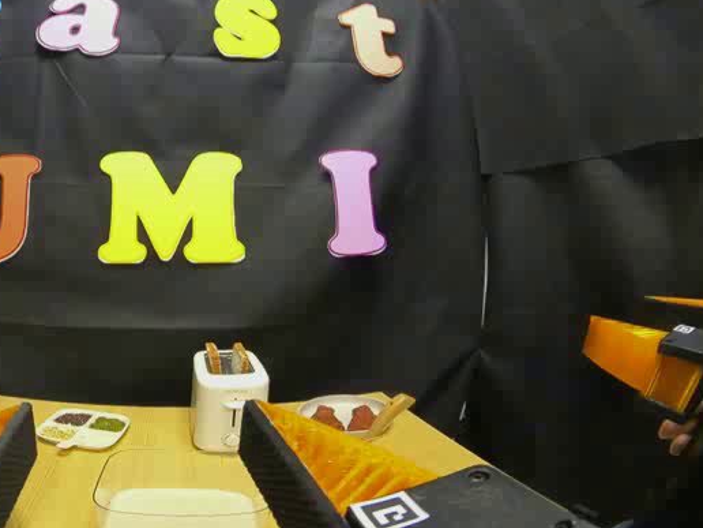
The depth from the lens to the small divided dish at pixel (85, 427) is 62.8 cm.
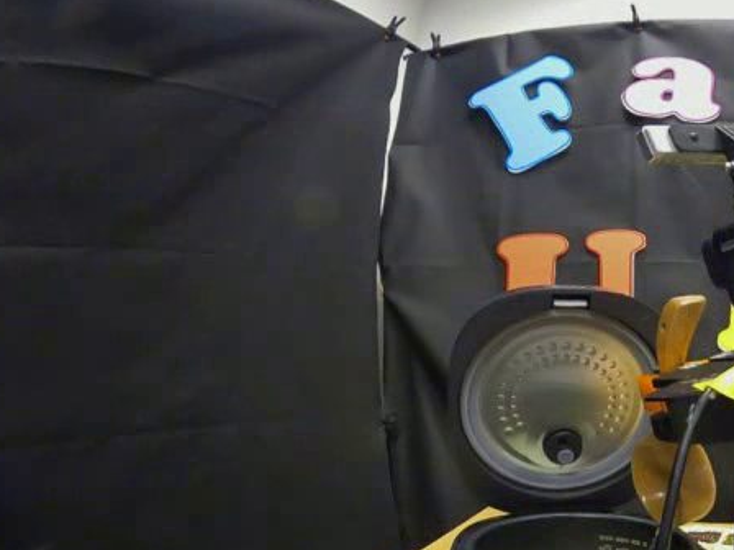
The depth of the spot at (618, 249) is 95.8 cm.
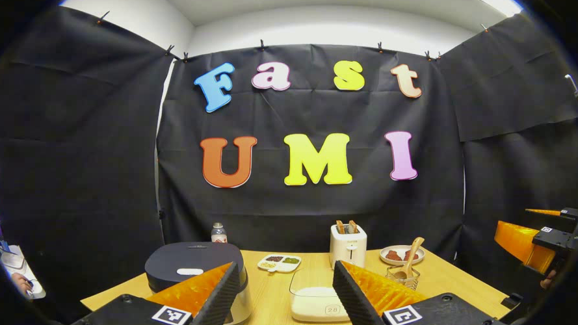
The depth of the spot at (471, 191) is 73.4 cm.
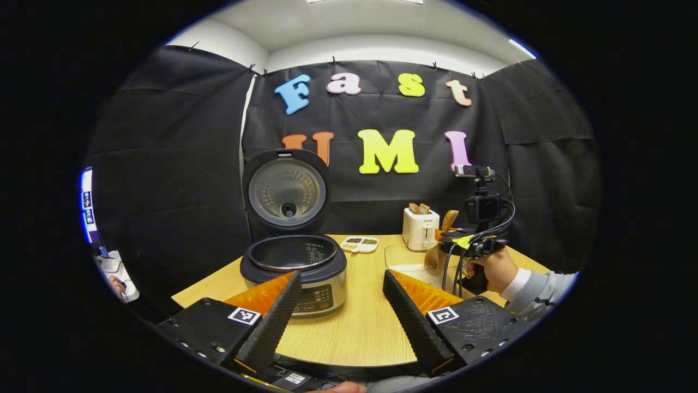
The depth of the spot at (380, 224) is 94.4 cm.
